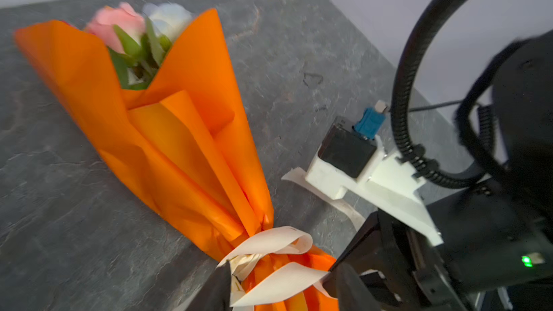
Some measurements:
(1) how far to the bouquet at [138, 75] from gripper tips in each direction
Report lengths in cm.
Solution: left 16.5cm; up 4.0cm; forward 22.3cm
(2) How far ahead, along the approach direction, is the cream ribbon at [294, 277] from the gripper fingers? Report lengths in cm.
Solution: 6.6cm
(3) I'm aiming for the cream ribbon at [294, 277]: left or right from here?
Solution: right
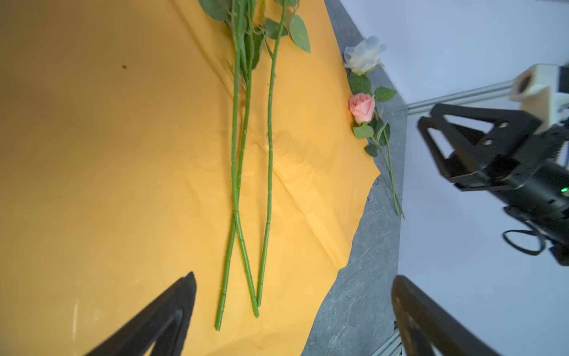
(4) how far to the white rose from gripper tips in each direction
Report lengths in cm.
Solution: right 14.6cm; up 10.7cm; forward 38.0cm
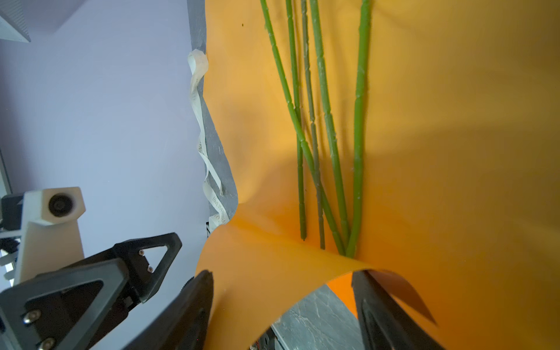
(5) how far to the green stem at [366, 11] from gripper tips in each direction
Report lengths in cm.
Solution: right 5.1cm; up 11.3cm; forward 8.0cm
